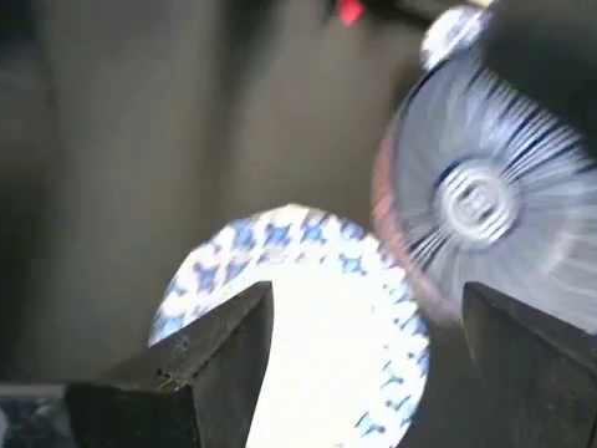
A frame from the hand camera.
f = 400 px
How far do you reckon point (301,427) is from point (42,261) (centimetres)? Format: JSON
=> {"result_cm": 20.2}
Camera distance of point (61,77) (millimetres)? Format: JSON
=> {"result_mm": 319}
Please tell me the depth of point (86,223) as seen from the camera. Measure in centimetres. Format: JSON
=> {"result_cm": 28.8}
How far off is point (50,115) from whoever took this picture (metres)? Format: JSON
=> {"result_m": 0.306}
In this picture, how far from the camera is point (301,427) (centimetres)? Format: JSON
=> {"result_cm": 27.4}
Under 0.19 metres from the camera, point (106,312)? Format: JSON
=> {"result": false}
